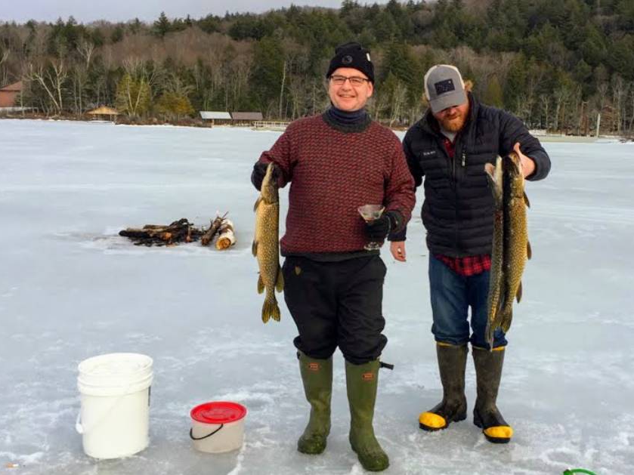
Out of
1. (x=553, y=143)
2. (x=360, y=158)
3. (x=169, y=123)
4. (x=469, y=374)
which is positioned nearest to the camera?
(x=360, y=158)

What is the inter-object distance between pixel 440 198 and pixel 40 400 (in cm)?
255

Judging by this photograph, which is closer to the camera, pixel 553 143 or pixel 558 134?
pixel 553 143

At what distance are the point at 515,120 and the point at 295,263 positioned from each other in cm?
136

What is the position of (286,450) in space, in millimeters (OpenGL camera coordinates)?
(-154, -1068, -3391)

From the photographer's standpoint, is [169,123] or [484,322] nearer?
[484,322]

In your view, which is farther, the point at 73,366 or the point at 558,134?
the point at 558,134

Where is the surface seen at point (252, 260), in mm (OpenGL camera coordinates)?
(-754, -264, -7922)

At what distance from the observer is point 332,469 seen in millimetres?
3212

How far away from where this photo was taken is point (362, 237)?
316 cm

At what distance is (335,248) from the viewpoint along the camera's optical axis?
315 centimetres

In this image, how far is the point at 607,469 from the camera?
3.16 m

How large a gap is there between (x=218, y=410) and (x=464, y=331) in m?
1.36

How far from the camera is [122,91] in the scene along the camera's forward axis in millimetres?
77698

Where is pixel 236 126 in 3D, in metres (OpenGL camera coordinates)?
(-8.29, 11.55, -70.71)

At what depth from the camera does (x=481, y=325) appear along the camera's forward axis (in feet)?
11.5

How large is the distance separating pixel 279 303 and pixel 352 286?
3.18 meters

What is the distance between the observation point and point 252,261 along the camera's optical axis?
25.7ft

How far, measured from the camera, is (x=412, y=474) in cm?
314

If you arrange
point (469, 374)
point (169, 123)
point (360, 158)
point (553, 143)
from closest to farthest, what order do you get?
point (360, 158) < point (469, 374) < point (553, 143) < point (169, 123)

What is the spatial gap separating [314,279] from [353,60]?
1046 millimetres

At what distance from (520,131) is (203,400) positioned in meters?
2.35

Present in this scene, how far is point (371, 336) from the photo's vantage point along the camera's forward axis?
3.21 m
